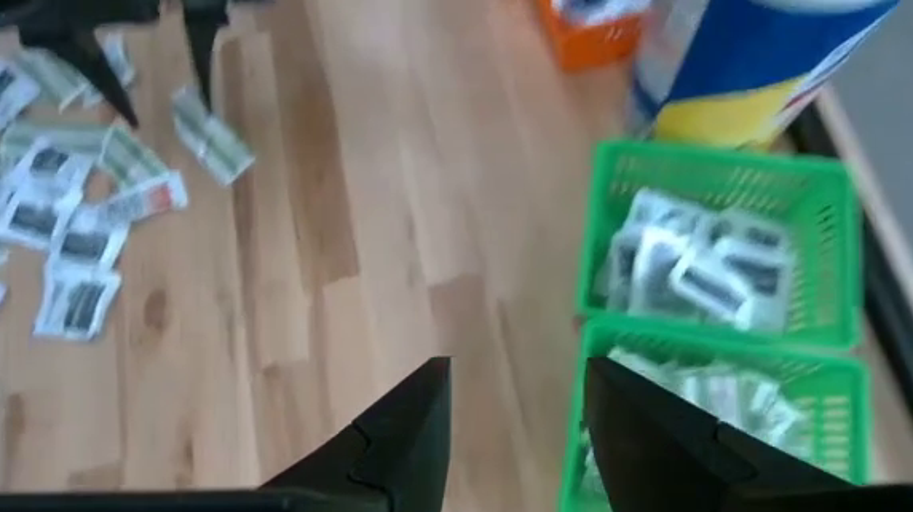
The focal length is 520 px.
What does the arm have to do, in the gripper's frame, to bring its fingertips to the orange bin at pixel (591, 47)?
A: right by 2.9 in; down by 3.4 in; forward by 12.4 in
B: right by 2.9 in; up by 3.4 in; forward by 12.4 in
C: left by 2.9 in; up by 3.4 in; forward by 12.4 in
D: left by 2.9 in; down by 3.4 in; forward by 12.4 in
B
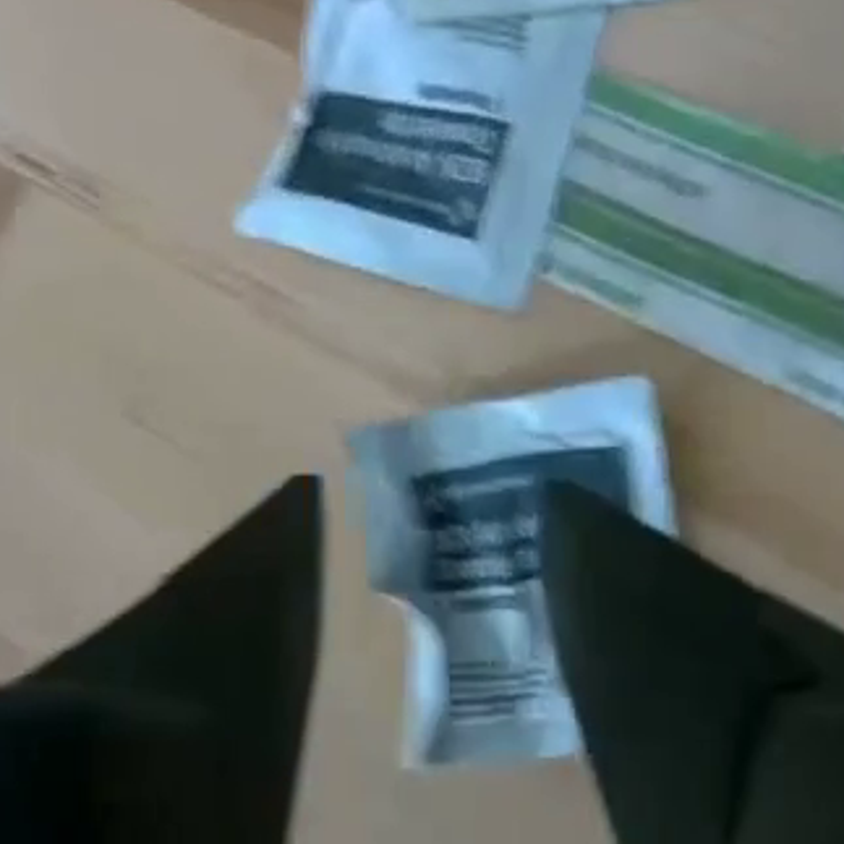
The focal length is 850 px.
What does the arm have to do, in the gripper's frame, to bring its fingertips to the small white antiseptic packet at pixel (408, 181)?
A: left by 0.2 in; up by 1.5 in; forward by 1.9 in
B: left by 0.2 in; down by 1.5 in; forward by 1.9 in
A
